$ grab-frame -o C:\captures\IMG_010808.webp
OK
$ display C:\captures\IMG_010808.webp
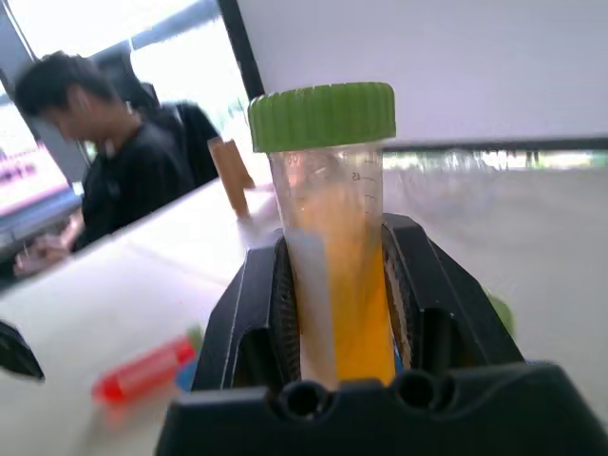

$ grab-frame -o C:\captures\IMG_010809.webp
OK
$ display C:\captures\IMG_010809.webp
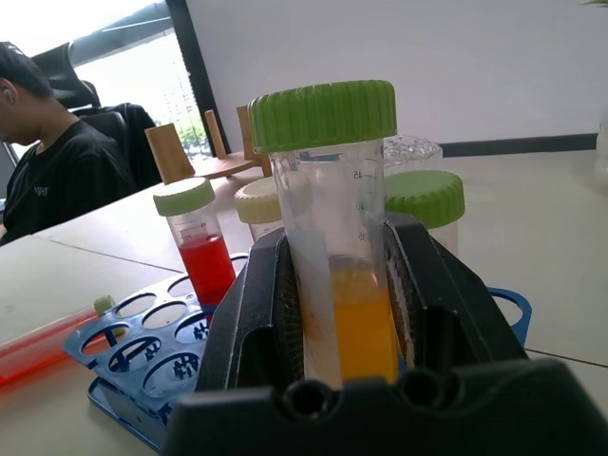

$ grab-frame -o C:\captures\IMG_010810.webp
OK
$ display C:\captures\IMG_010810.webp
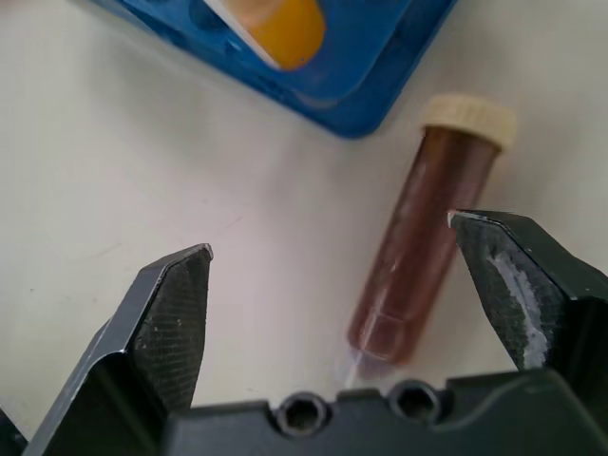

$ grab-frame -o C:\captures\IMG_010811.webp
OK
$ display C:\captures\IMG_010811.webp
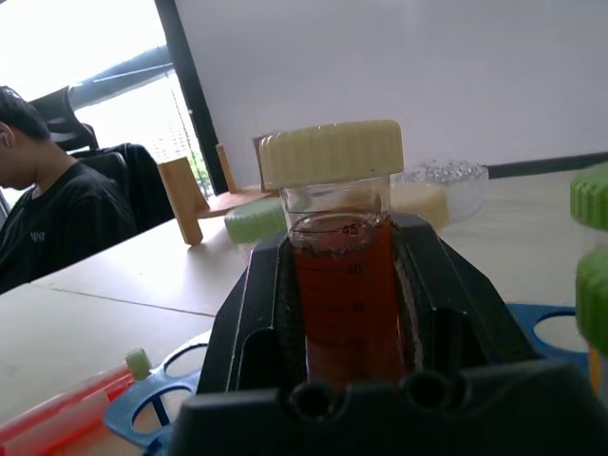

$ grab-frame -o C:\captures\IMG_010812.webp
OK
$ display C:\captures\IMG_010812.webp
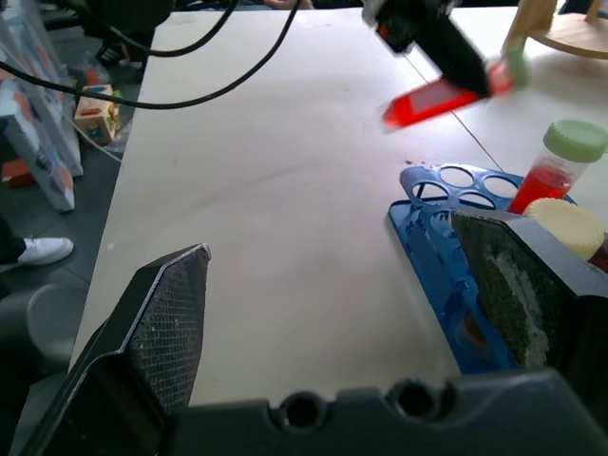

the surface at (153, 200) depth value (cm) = 33.0
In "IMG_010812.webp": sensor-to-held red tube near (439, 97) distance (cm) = 26.2
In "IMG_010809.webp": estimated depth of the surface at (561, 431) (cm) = 4.9
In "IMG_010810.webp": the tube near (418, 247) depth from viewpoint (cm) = 13.9
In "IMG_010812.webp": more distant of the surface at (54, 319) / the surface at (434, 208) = surface at (54, 319)
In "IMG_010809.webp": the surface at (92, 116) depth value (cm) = 110.4
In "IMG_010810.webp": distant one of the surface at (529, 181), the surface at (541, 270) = surface at (529, 181)
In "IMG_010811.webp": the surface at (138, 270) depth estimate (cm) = 52.2
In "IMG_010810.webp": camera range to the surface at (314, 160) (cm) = 17.7
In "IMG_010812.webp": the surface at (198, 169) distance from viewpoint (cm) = 36.4
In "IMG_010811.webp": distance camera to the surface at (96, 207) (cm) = 95.3
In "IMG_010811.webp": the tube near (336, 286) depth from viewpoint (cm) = 8.3
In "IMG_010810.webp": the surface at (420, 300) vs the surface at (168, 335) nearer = surface at (168, 335)
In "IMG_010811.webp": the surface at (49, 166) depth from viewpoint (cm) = 102.7
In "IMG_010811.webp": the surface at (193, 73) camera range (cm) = 95.9
